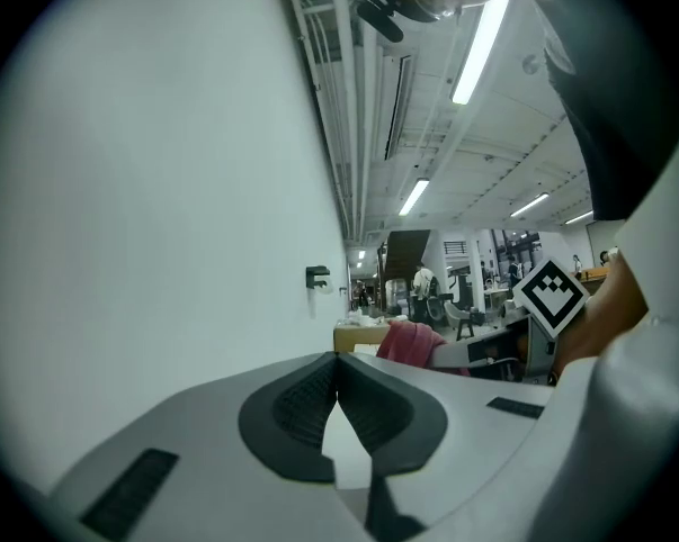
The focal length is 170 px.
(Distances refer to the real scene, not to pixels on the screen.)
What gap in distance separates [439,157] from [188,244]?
2.884 meters

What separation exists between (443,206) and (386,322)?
3149 millimetres

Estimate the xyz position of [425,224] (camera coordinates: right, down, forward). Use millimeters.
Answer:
(2210, -1198, 4068)

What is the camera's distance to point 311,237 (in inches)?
36.95

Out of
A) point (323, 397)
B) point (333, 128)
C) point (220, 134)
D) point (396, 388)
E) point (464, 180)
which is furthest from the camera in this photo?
point (464, 180)

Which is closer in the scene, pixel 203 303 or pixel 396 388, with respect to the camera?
pixel 396 388

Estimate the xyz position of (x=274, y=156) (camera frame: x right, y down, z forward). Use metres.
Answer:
(-0.210, -0.373, 0.469)

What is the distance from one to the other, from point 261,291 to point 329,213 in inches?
61.04

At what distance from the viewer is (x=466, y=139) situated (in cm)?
163.6

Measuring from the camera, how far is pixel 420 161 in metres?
2.225

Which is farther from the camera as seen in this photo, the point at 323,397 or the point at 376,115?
the point at 376,115

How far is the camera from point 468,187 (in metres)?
2.627

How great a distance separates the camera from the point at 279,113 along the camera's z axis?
0.487m

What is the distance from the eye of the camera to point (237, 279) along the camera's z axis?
11.70 inches

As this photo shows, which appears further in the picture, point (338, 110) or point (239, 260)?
point (338, 110)

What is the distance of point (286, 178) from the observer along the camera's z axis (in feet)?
1.926

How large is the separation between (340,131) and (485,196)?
3.304 meters

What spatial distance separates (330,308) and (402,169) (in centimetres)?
246.3

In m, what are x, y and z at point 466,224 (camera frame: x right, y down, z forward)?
(3.402, -1.233, 3.889)

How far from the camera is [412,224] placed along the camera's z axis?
414.9 cm

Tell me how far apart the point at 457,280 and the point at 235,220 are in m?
4.967

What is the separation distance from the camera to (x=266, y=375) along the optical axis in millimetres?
73

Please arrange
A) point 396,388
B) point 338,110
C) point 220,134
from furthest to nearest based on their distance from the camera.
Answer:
point 338,110, point 220,134, point 396,388
